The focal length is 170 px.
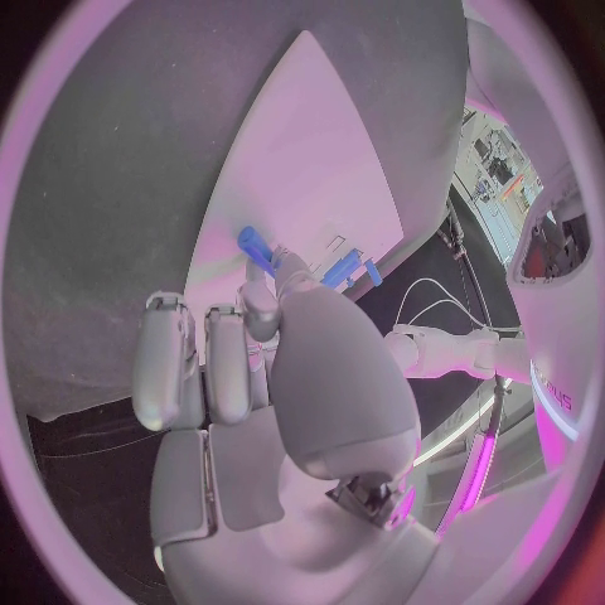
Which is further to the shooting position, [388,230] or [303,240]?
[388,230]

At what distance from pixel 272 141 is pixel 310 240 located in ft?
0.312

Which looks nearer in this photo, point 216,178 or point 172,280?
point 216,178

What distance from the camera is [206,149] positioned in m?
0.061

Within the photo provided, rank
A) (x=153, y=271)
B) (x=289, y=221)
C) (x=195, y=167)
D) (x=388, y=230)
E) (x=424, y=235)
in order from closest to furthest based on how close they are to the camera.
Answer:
1. (x=195, y=167)
2. (x=153, y=271)
3. (x=289, y=221)
4. (x=388, y=230)
5. (x=424, y=235)

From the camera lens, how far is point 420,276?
0.645 metres

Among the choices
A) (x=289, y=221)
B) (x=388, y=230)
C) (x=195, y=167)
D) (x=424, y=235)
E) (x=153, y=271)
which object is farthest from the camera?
(x=424, y=235)

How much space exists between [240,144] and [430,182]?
11.11 inches

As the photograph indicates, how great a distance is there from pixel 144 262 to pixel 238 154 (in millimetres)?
81

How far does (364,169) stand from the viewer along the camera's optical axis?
4.73 inches

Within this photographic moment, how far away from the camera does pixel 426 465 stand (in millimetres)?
1639

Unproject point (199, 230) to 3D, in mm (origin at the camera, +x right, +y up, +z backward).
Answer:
(-61, 37, -94)

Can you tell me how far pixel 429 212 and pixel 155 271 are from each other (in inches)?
18.78

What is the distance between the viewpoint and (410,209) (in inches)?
9.18

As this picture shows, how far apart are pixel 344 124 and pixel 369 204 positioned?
9.9 centimetres

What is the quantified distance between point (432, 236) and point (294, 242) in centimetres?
79.0

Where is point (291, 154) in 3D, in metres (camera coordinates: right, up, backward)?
(-0.003, 0.068, -0.084)

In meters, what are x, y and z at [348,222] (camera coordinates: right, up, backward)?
(0.056, 0.069, -0.172)

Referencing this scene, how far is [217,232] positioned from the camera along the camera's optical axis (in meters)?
0.101

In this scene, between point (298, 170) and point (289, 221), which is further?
point (289, 221)

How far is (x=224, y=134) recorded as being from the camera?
2.37 inches

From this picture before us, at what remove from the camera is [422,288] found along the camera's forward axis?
0.639m

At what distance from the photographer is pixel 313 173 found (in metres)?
0.102
